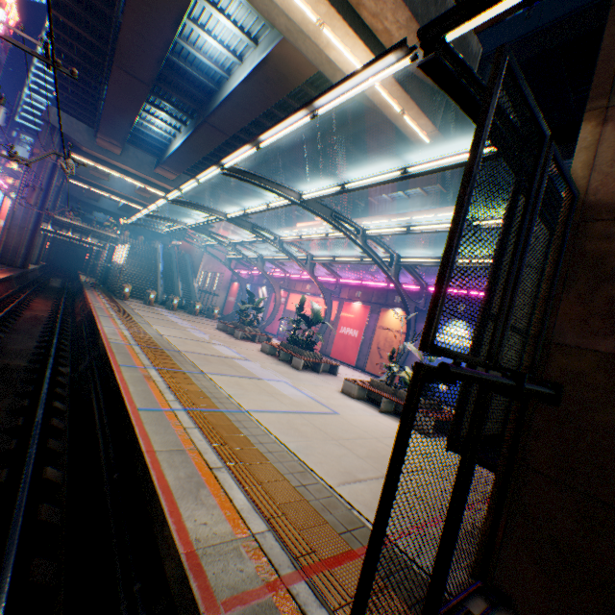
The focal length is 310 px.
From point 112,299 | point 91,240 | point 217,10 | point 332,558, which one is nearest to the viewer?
point 332,558

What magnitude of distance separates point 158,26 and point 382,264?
50.5ft

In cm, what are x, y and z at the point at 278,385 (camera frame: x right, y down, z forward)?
(-102, 273, 1072)

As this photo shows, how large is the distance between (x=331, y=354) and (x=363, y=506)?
732 inches

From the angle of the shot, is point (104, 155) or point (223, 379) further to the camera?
point (104, 155)

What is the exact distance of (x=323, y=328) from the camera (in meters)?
22.8

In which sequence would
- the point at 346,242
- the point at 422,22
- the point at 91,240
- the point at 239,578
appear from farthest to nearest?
the point at 346,242 > the point at 91,240 > the point at 422,22 > the point at 239,578

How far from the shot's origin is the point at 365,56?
1132 cm

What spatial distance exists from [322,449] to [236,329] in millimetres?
15438

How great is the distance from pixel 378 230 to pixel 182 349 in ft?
31.4

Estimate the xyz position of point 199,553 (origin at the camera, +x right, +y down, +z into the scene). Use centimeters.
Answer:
(-108, 246, 308)

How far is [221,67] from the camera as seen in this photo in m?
18.0

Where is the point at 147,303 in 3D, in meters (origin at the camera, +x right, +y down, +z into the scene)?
(-14.09, -0.38, 27.08)

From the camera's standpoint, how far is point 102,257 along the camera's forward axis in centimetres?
5697

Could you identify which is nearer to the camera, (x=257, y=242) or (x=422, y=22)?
(x=422, y=22)

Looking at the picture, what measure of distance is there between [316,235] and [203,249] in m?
18.1

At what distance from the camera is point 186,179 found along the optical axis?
3631cm

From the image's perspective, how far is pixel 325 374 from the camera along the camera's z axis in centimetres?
1597

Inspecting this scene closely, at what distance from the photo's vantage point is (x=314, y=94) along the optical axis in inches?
706

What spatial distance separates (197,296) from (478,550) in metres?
35.6

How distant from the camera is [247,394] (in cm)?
871

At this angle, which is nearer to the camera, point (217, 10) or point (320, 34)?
point (320, 34)

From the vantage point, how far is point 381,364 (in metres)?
19.6
